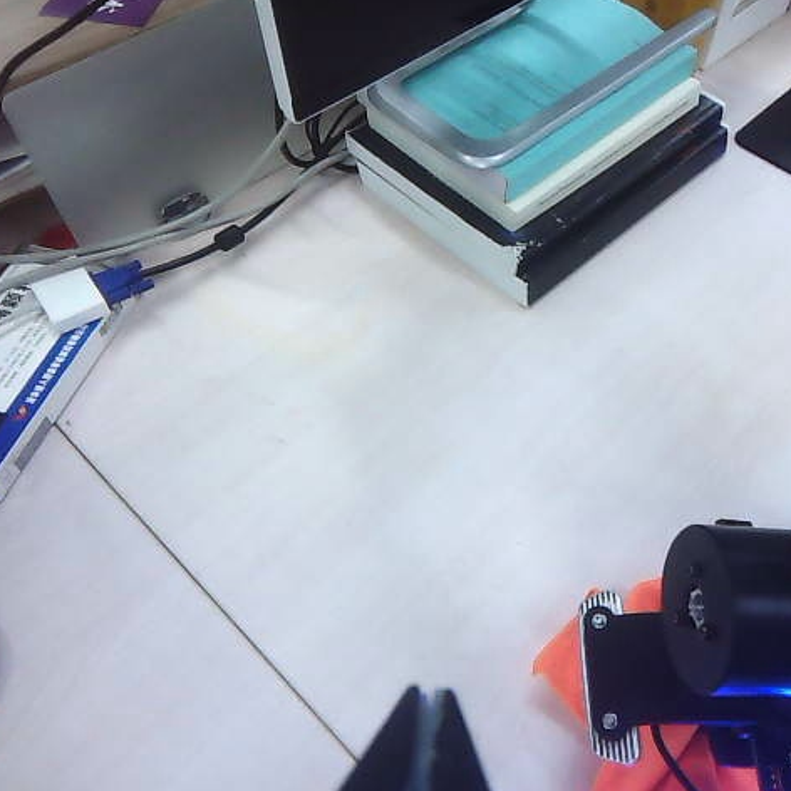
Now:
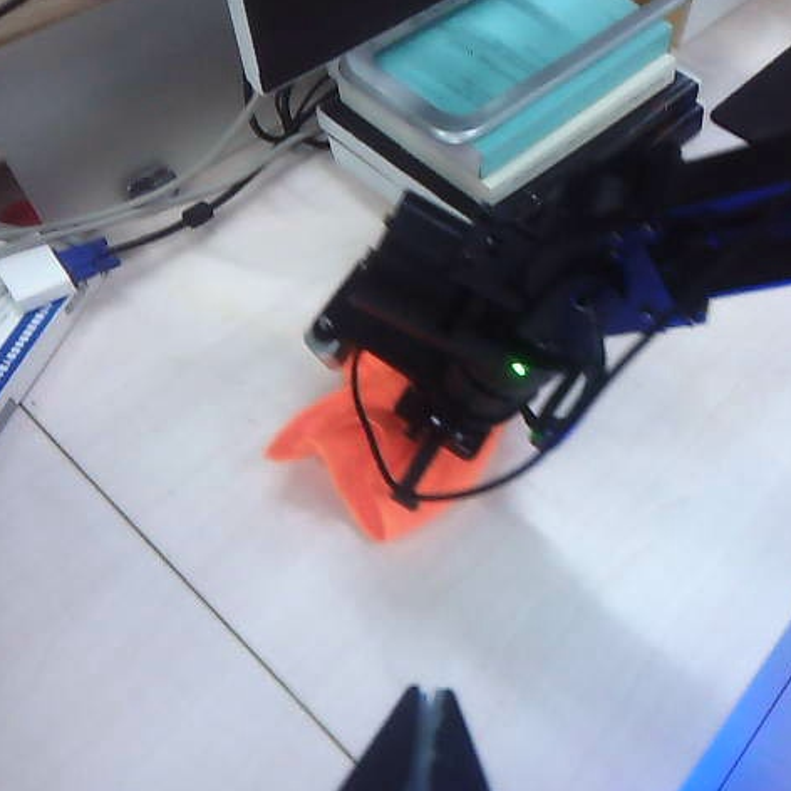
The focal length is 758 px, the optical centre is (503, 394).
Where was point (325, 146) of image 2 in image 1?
[354, 171]
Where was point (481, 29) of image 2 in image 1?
[508, 55]
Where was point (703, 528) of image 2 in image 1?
hidden
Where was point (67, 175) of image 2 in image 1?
[104, 199]
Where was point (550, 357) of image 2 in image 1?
moved
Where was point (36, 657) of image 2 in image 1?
[66, 674]
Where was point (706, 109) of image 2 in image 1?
[730, 133]
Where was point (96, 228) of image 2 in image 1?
[130, 251]
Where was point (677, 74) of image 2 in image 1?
[702, 97]
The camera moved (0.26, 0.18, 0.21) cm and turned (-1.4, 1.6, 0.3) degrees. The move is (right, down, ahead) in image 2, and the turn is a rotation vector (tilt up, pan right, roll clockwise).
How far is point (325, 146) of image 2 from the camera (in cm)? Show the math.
Match in image 1: (354, 171)
Lens distortion: small
With the camera's turn undone = (354, 171) rotated by (1.4, -1.6, -0.3) degrees = (329, 150)
Disparity in x = 329 - 325 = 4 px, too small to triangulate
Depth by eye ≈ 70.0 cm
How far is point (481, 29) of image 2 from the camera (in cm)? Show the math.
Match in image 1: (508, 55)
Lens distortion: small
With the camera's turn undone = (508, 55) rotated by (1.4, -1.6, -0.3) degrees = (485, 32)
Disparity in x = 485 - 481 = 4 px, too small to triangulate
Depth by eye ≈ 65.3 cm
